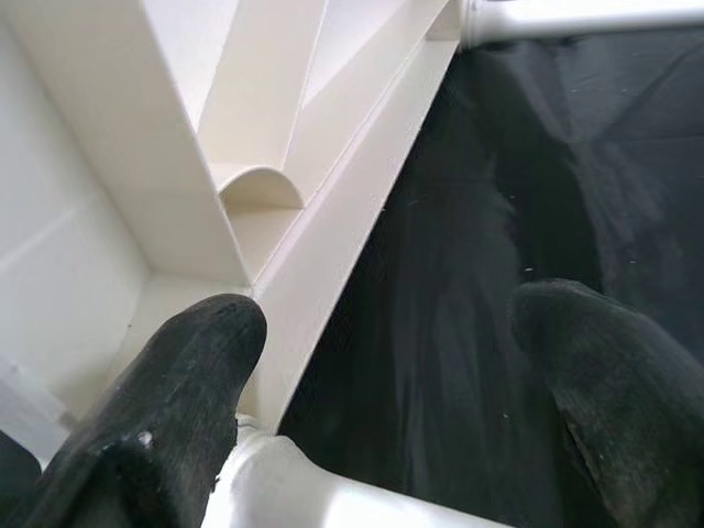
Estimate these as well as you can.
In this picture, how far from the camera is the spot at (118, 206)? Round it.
around 11 centimeters

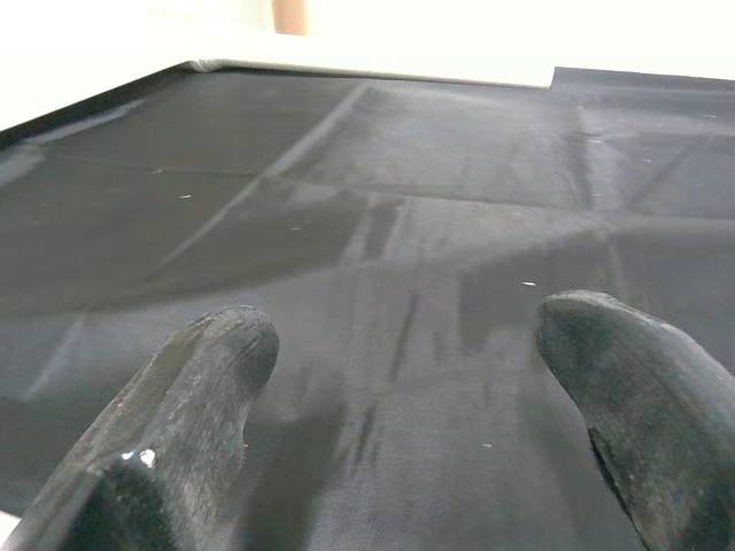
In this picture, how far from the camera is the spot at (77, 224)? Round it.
around 25 centimeters

